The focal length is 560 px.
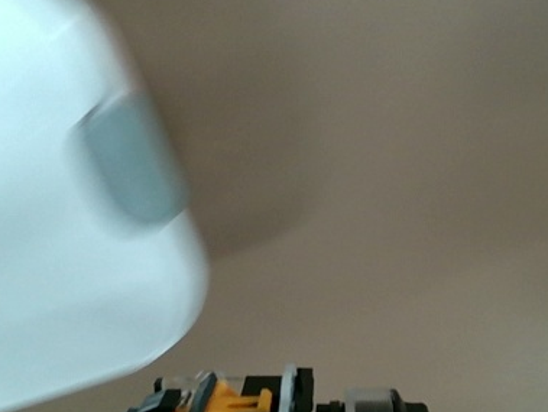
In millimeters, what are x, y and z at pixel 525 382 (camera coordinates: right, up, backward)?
(255, -179, -545)

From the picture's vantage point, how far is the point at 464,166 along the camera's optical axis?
17.87 inches

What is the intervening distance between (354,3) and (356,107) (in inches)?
2.98

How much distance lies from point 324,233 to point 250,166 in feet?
0.28

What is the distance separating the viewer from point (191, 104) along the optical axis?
1.406 feet

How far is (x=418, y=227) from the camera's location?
1.557 ft

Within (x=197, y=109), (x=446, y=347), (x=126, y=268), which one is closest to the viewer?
(x=126, y=268)

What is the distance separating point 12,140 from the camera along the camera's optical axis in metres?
0.28

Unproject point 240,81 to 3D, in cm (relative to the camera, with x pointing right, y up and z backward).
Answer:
(-2.4, 9.2, -42.2)

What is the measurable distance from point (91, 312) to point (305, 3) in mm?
253

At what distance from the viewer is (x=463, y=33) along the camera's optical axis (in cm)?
41.2

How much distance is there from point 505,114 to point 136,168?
0.30 meters

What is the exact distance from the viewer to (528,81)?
427mm

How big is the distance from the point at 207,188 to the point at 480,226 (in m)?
0.24

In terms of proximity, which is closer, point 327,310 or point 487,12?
point 487,12

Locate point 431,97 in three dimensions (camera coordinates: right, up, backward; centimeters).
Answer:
(12.3, 8.4, -43.0)

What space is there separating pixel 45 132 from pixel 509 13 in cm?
33.0

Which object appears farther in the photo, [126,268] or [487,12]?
[487,12]

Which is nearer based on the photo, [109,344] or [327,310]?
[109,344]

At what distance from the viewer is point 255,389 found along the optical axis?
0.468 feet

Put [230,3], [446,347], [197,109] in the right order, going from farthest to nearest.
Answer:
1. [446,347]
2. [197,109]
3. [230,3]

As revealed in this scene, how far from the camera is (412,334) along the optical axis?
51.7cm

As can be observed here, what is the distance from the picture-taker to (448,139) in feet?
1.46
